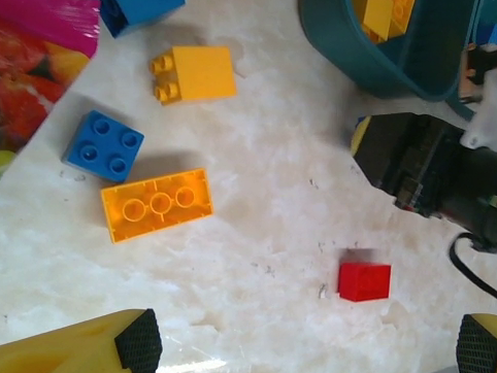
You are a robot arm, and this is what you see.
Applying a synthetic depth-of-field filter focused right near the lens, which would lose more detail, the orange lego at x=139, y=208 or the red lego at x=361, y=280? -> The red lego
If a robot asked for the rightmost of the red lego at x=361, y=280 and the orange lego at x=139, y=208 picked the red lego at x=361, y=280, did it make a mistake? -> No
Moving the orange lego at x=139, y=208 and the red lego at x=361, y=280 only sideways so that one eclipses the other as seen from the camera, which gets eclipsed, the orange lego at x=139, y=208 or the red lego at x=361, y=280? -> The red lego
To slide the red lego at x=361, y=280 away from the orange lego at x=139, y=208, which way should I push it, right or left, from the camera's view? -> Right
If the photo were a map with north at the top, would the red lego at x=361, y=280 be south of the orange lego at x=139, y=208? -> Yes
